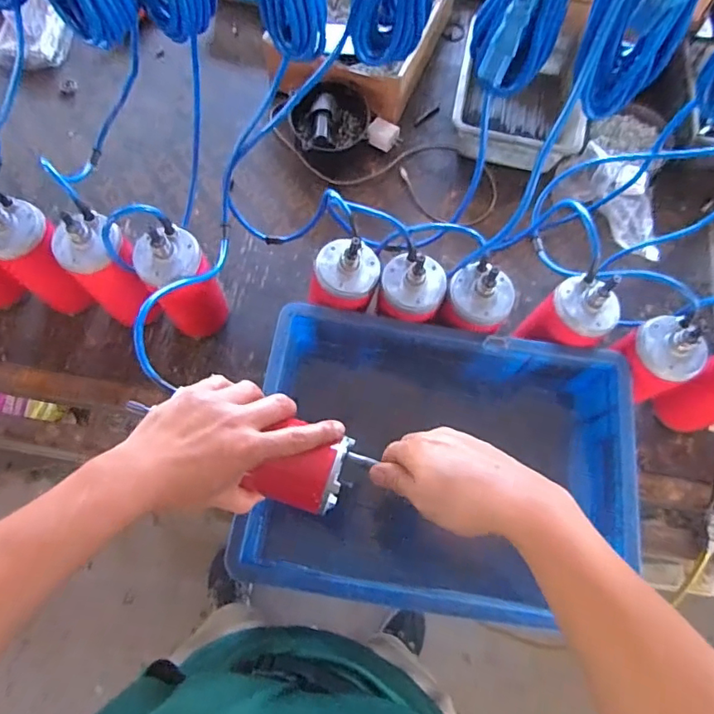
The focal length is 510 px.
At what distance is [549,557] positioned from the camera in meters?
0.333

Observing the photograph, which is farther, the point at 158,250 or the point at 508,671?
the point at 508,671

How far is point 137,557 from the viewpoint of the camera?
129.7cm

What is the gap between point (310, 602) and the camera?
4.117 ft

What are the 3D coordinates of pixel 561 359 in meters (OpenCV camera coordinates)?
(0.238, 0.002, 0.593)

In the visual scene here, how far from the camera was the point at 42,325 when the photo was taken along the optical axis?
27.77 inches

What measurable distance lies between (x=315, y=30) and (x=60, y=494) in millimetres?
421

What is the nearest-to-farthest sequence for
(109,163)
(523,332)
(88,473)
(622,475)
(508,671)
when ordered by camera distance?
(88,473) < (622,475) < (523,332) < (109,163) < (508,671)

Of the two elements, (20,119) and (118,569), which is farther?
(118,569)

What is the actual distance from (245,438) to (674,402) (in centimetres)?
56.6

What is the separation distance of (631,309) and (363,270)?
44.5 centimetres

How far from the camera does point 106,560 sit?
1.295m

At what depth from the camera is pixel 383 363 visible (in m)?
0.642

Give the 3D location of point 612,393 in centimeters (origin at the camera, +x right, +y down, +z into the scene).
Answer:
(28.9, 4.1, 57.4)

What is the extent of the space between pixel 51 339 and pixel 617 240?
83.1 cm

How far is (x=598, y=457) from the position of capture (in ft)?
1.900

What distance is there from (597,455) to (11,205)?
720 millimetres

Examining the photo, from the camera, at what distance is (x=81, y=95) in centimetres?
84.3

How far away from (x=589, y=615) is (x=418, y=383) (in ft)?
1.166

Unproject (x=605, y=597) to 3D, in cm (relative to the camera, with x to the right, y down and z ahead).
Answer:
(15.3, 14.8, 31.3)

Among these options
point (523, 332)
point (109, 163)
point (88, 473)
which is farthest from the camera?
point (109, 163)

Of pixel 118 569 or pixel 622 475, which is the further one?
pixel 118 569

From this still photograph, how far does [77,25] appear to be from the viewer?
0.438 meters
